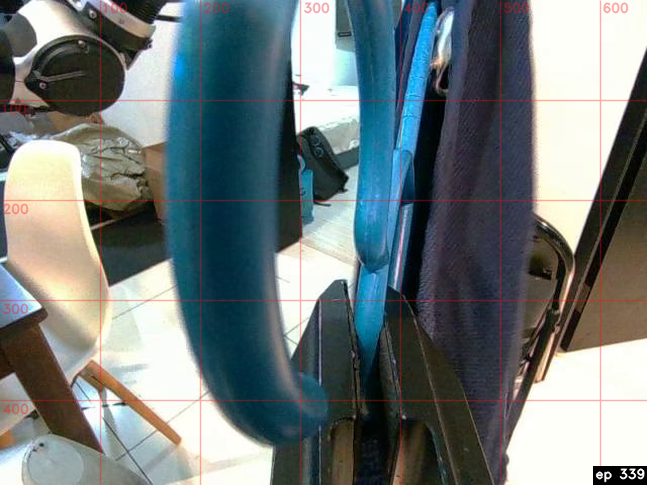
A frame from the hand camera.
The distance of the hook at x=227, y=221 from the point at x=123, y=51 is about 34.1 cm.
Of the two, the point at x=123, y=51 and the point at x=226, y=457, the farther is the point at x=226, y=457.
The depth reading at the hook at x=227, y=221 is 6.4 cm.
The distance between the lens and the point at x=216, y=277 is 6.4 cm.
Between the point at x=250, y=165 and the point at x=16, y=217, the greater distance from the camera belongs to the point at x=16, y=217.
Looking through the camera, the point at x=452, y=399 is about 6.9 cm away.
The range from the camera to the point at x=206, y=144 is 6.3 cm.
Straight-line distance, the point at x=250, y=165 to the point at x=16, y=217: 101.4 cm.
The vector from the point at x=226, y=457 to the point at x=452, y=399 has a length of 104.5 cm.
